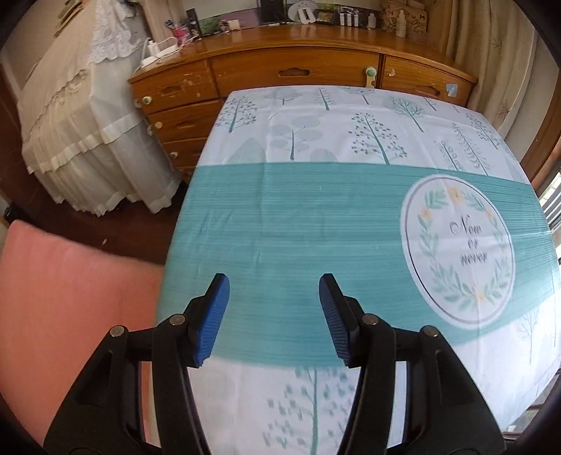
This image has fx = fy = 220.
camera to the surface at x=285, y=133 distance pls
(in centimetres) 30.7 cm.
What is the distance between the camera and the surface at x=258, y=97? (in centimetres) 38.4 cm.
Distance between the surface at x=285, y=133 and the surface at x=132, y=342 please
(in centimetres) 31.3 cm.
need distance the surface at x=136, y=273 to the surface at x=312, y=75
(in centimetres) 67.4 cm.
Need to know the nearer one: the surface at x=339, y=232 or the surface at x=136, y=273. The surface at x=339, y=232.
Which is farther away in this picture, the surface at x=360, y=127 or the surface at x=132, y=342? The surface at x=360, y=127.
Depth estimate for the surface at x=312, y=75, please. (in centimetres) 51.2 cm.
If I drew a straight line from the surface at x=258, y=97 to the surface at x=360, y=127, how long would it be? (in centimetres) 21.5 cm.
